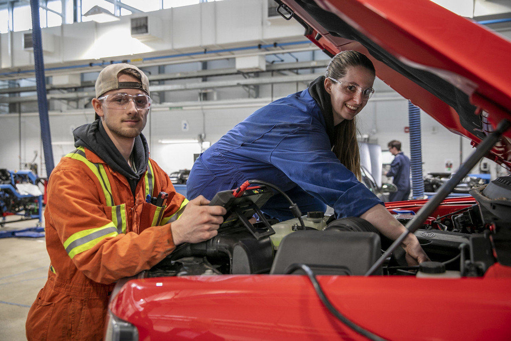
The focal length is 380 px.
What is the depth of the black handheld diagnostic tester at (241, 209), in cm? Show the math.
Edge pixels: (210, 202), (274, 233)
Actual size ≈ 24.2 cm
Size in pixels = √((274 − 210)² + (233 − 202)²) = 71 px
Distance = focal length × actual size / size in pixels = 380 × 24.2 / 71 = 129.5 cm
